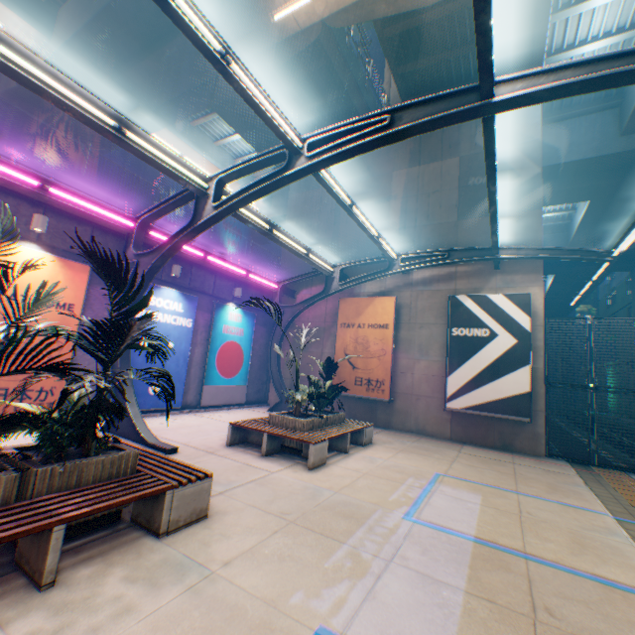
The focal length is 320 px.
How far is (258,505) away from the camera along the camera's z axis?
16.8 ft

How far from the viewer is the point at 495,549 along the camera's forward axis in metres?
4.49

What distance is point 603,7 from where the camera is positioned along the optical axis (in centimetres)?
1099

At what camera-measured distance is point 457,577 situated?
3.76 m

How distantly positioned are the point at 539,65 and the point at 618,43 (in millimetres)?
3555

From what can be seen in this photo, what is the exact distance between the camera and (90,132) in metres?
15.4

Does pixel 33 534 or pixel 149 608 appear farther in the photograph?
pixel 33 534

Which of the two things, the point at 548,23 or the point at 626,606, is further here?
the point at 548,23

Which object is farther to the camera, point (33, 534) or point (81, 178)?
point (81, 178)

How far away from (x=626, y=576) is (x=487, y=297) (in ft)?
29.4

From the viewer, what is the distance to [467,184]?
45.0 feet

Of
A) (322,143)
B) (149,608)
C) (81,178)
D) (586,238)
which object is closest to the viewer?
(149,608)

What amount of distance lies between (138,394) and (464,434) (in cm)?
1186

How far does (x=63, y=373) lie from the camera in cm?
331

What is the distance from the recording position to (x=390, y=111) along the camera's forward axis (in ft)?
19.4

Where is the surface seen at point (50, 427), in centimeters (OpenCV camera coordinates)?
(-319, 131, 379)

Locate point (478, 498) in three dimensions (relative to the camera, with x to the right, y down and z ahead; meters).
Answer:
(3.24, 3.63, 6.37)

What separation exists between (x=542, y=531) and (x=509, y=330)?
24.4 feet

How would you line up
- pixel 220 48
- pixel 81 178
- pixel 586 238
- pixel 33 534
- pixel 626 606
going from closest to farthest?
pixel 33 534, pixel 626 606, pixel 220 48, pixel 81 178, pixel 586 238

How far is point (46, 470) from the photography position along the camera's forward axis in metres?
3.54

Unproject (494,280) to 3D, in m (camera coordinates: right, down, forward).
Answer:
(6.98, -1.47, 12.52)

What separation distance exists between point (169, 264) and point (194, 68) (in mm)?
7074

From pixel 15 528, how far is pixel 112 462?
1.26m
